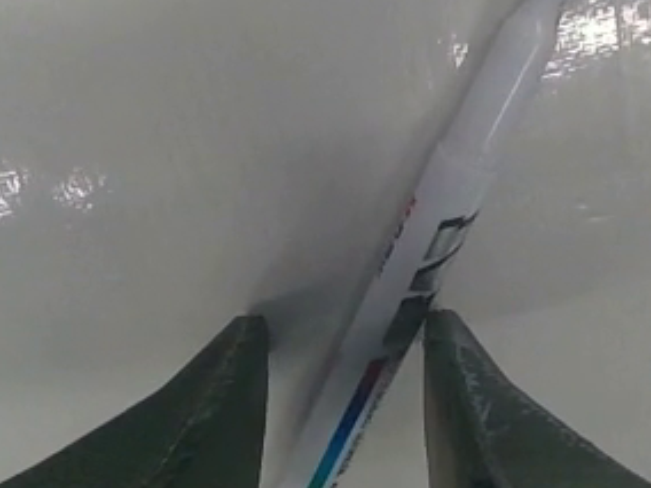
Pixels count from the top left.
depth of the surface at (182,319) Maybe 15.0 centimeters.
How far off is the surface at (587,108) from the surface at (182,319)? It comes to 7.3 centimeters.
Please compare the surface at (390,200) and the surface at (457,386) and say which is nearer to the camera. The nearer one is the surface at (457,386).
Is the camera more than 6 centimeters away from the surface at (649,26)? Yes
